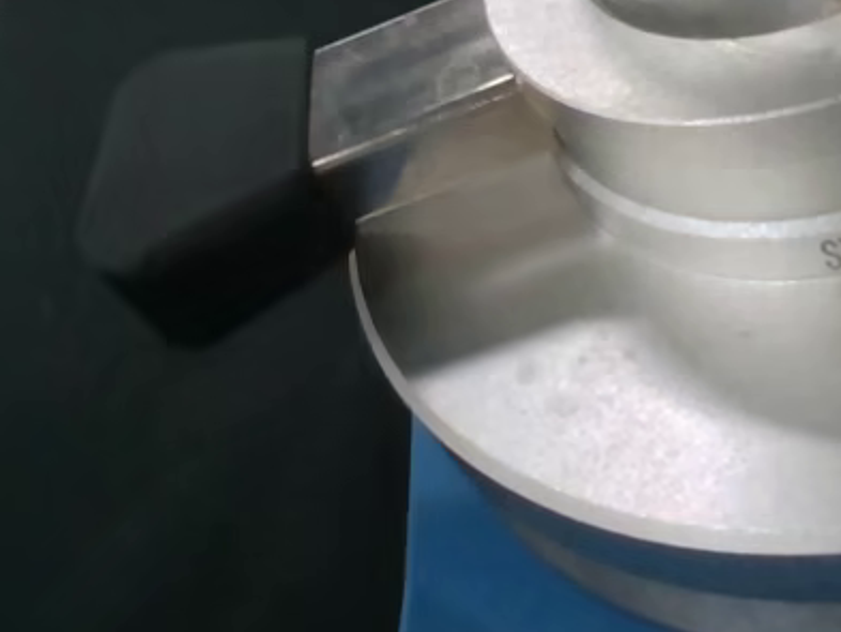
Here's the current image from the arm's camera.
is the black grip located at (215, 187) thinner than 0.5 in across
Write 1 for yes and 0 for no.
0

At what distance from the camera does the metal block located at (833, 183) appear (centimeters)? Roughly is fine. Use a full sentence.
The camera sees the metal block located at (833, 183) at a depth of 14 cm.

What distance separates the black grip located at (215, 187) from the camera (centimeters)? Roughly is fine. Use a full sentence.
The black grip located at (215, 187) is at a depth of 17 cm.

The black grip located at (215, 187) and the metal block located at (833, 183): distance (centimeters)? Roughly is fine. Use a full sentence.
The 3D distance between the black grip located at (215, 187) and the metal block located at (833, 183) comes to 8 cm.

